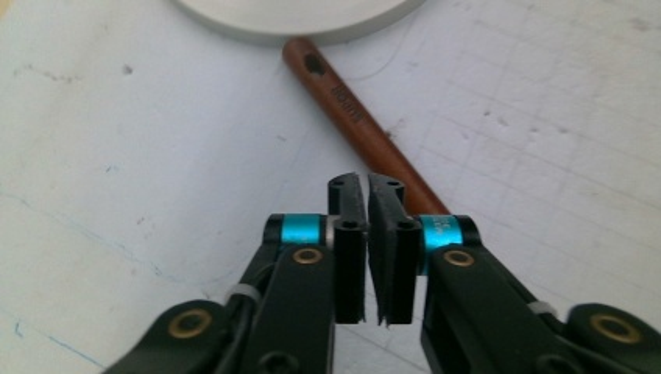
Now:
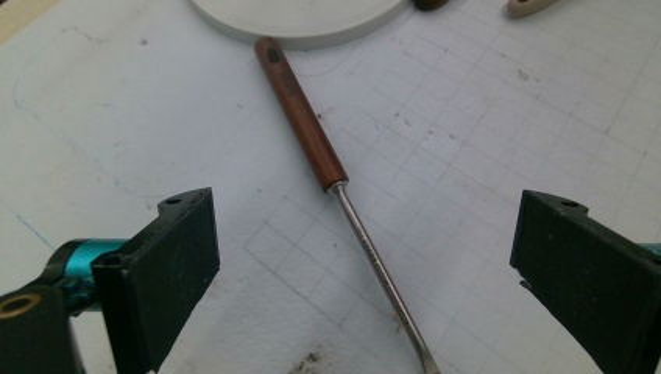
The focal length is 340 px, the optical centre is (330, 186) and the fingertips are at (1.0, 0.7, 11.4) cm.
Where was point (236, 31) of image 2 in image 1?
[248, 34]
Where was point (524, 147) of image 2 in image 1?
[657, 127]
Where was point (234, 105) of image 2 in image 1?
[274, 138]
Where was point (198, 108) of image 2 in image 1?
[229, 151]
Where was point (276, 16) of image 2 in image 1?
[298, 2]
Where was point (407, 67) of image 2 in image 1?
[485, 42]
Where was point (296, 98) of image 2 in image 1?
[364, 122]
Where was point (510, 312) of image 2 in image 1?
out of view
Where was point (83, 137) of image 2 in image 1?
[94, 220]
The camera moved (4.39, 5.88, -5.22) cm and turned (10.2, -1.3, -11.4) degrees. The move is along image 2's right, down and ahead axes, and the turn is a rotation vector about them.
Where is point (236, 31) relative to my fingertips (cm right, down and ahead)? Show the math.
Match in image 1: (248, 34)
Lens distortion: small
Corrected for the turn = (248, 34) rotated by (-10.2, 1.3, 11.4) degrees = (285, 91)
Disparity in y = 91 - 31 = 60 px
Pixels from centre = 91 - 186 = -95 px
Depth = (focal length * move down - pixels from centre * move ahead) / disparity = (340 * 5.88 - (-95) * (-5.22)) / 60 = (1999.2 - 495.9) / 60 = 1503.3 / 60 = 25.1 cm
Right of the camera = (x - centre x) * depth / focal length = (236 - 330) * 25.1 / 340 = -6.9 cm
Down from the camera = (y - centre y) * depth / focal length = (31 - 186) * 25.1 / 340 = -11.4 cm
Offset = (right, down, depth) - fingertips = (-6.9, -11.4, 25.1) - (1.0, 0.7, 11.4) = (-7.9, -12.1, 13.7) cm
Would the fingertips close on that exact spot? no
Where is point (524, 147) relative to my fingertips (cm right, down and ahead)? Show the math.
Match in image 1: (657, 127)
Lens distortion: small
Corrected for the turn = (657, 127) rotated by (-10.2, 1.3, 11.4) degrees = (672, 255)
Disparity in x = 672 - 524 = 148 px
Pixels from centre = 672 - 330 = 342 px
Depth = (focal length * move right - pixels from centre * move ahead) / disparity = (340 * 4.39 - 342 * (-5.22)) / 148 = (1492.6 - (-1785.24)) / 148 = 3277.84 / 148 = 22.1 cm
Right of the camera = (x - centre x) * depth / focal length = (524 - 330) * 22.1 / 340 = 12.6 cm
Down from the camera = (y - centre y) * depth / focal length = (147 - 186) * 22.1 / 340 = -2.5 cm
Offset = (right, down, depth) - fingertips = (12.6, -2.5, 22.1) - (1.0, 0.7, 11.4) = (11.6, -3.2, 10.7) cm
Would the fingertips close on that exact spot? no
